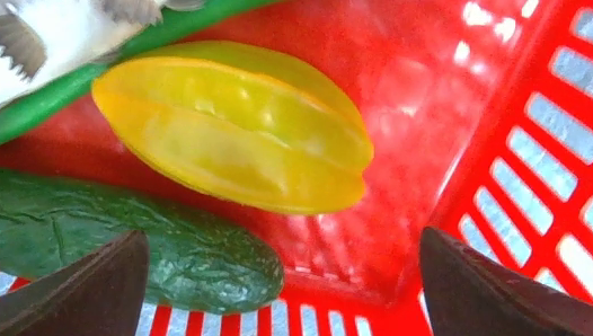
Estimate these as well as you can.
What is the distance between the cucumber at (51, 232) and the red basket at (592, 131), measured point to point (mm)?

I'd say 194 millimeters.

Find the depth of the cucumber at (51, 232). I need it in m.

The cucumber at (51, 232) sits about 0.18 meters away.

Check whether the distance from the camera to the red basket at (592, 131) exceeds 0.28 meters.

No

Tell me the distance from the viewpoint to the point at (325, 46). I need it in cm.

The camera is 19 centimeters from the point at (325, 46).

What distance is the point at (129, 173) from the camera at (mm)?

Somewhere near 214 millimeters.

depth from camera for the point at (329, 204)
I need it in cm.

18 centimeters.

